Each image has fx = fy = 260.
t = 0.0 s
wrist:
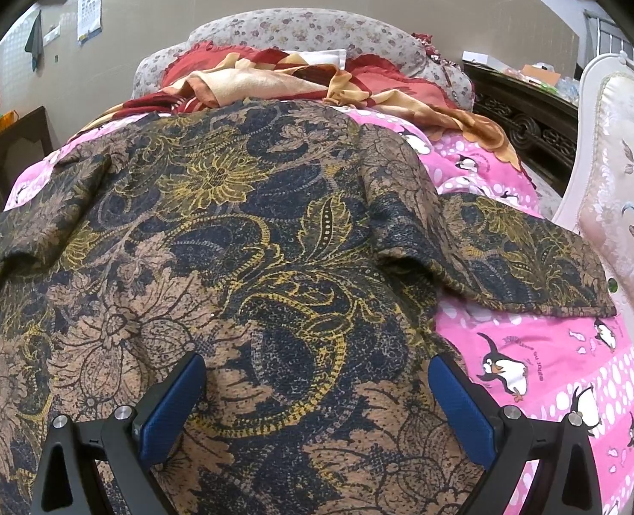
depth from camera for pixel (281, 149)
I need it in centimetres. 21.8
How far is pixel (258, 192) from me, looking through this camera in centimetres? 19.4
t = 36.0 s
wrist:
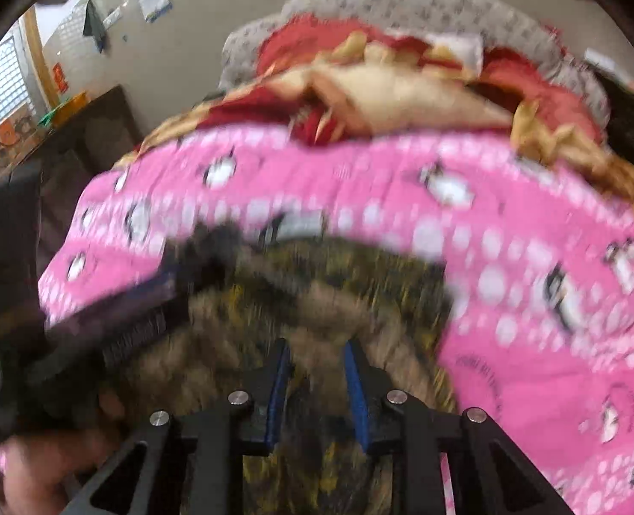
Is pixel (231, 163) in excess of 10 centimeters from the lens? Yes.
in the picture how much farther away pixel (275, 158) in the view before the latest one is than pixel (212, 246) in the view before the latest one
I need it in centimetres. 5.4
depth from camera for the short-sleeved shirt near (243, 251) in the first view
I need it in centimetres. 15.9
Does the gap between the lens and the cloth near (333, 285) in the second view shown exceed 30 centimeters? No.
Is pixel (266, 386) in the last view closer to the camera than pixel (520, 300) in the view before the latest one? Yes.
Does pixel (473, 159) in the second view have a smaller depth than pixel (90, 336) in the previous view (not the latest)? No.
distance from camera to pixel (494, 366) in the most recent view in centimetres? 10.5
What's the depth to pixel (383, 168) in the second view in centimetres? 17.5
